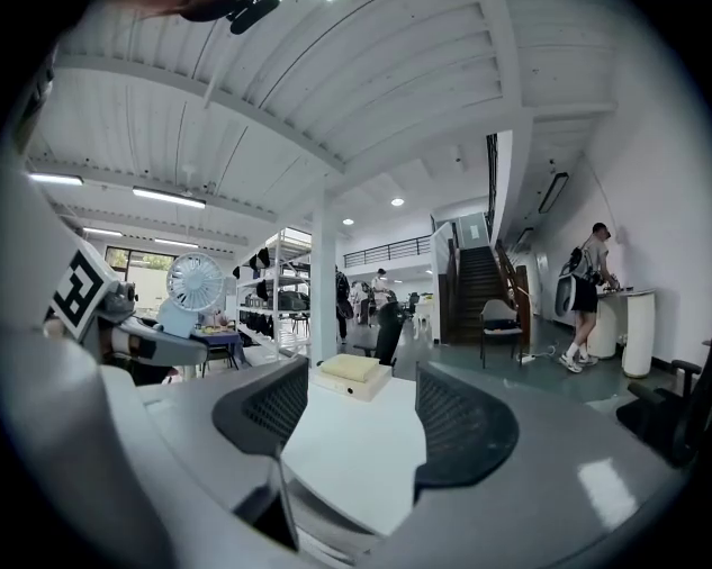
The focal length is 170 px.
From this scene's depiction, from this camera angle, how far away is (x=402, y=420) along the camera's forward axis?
17.10 inches

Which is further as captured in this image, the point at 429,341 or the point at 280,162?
the point at 429,341

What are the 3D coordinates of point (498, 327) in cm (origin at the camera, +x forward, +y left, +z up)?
(164.2, -171.6, -54.0)

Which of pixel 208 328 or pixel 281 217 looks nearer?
pixel 208 328

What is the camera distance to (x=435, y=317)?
2.848 metres

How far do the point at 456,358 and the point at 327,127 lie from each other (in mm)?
3231

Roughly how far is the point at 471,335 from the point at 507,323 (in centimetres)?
131.7

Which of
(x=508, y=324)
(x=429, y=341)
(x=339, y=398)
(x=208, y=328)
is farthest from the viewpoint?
(x=429, y=341)

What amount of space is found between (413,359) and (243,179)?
3.658 metres

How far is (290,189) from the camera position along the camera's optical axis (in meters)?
2.382

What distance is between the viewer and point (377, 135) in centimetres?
144.2

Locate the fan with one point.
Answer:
(195,285)

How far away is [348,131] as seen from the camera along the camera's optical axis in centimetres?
139.0

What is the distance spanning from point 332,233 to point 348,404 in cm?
196.8

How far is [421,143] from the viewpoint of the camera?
1.263 m

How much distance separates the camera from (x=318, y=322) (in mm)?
1921

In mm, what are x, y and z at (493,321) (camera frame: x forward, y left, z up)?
(1721, -1689, -467)

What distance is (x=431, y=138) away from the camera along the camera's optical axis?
1.191m
